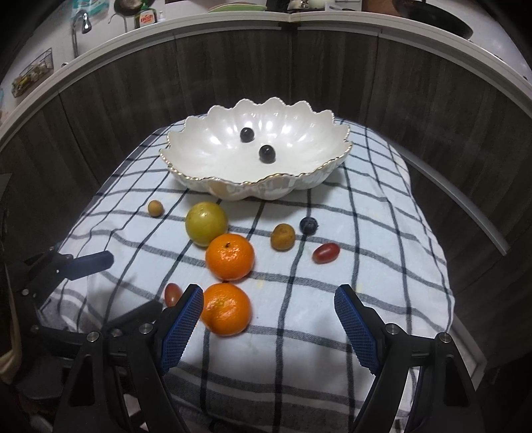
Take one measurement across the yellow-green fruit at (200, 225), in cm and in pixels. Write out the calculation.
Physical span ≈ 4.5 cm
Opposite edges: (188, 235), (222, 209)
Span in the image = sqrt((222 - 188)^2 + (235 - 209)^2) = 43 px
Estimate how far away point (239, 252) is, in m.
0.18
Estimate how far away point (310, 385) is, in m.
0.13
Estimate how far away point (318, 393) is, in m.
0.12
